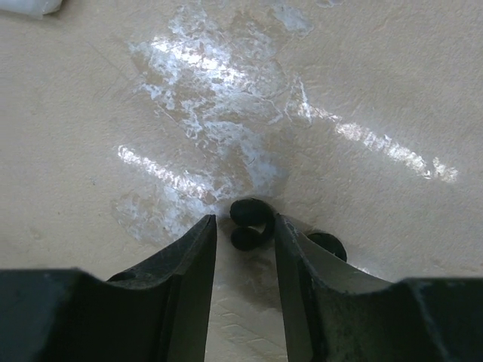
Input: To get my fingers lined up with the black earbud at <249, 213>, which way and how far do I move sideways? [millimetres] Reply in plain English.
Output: Approximately 2 mm to the right.
